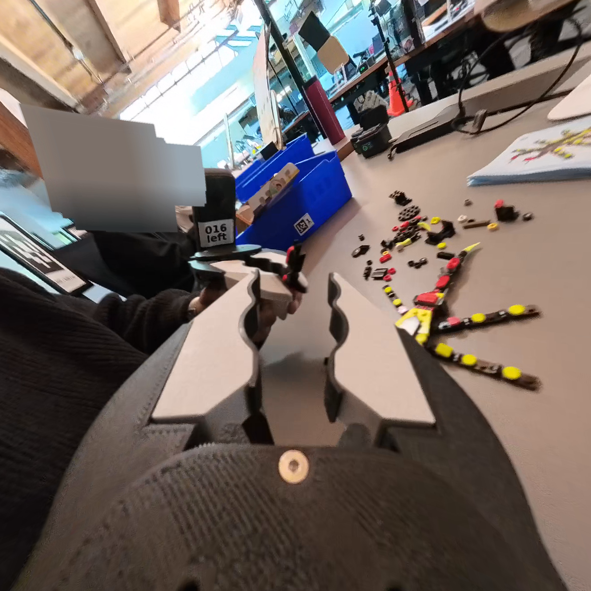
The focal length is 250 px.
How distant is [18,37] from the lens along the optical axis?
3.042 meters

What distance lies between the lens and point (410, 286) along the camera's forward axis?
27.4 cm

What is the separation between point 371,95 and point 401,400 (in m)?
3.923

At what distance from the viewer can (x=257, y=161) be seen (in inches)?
62.45

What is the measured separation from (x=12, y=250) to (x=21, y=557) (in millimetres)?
818

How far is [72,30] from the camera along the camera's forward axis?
346.7 centimetres

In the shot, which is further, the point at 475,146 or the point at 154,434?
the point at 475,146

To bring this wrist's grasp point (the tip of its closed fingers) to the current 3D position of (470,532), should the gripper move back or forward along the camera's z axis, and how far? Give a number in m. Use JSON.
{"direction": "back", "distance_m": 0.111}

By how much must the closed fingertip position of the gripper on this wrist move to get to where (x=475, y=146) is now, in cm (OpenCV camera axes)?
(28.6, -22.1, 24.1)

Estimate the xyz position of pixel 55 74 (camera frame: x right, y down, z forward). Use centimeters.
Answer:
(-367.5, -338.7, 380.3)

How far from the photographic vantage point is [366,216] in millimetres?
451

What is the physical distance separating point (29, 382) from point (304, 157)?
874 mm

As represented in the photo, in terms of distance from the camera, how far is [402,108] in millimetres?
2990

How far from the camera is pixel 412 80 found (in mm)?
1996

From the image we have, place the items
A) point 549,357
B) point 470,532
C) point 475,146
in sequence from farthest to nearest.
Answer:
point 475,146, point 549,357, point 470,532

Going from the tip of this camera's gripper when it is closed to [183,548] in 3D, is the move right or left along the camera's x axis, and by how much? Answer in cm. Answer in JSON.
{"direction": "left", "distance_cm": 1.8}

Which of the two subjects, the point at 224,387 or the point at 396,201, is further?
the point at 396,201

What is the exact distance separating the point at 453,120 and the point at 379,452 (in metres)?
0.606

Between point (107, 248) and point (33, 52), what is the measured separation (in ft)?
15.456

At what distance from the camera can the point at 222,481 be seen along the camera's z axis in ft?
0.156

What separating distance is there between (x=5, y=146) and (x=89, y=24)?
3824mm

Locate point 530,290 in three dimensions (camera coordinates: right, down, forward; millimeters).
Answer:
(186, -4, 196)

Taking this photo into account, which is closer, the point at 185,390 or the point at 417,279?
the point at 185,390

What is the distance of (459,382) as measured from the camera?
182mm

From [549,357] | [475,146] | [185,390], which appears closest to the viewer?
[185,390]

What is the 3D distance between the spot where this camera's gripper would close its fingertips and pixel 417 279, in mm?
181

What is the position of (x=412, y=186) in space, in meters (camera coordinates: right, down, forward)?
(0.200, -0.186, 0.425)
